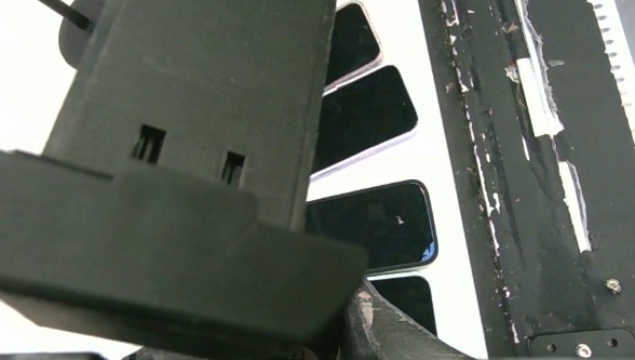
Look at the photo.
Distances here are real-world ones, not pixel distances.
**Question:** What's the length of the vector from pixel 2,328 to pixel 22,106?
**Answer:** around 0.298 meters

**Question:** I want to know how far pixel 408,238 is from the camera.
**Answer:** around 0.399 meters

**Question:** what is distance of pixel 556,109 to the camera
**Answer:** around 0.385 meters

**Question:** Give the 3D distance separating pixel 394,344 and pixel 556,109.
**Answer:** around 0.364 meters

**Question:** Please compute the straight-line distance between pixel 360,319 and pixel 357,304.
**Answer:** around 0.008 meters

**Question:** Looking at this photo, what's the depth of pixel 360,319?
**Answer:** around 0.093 meters

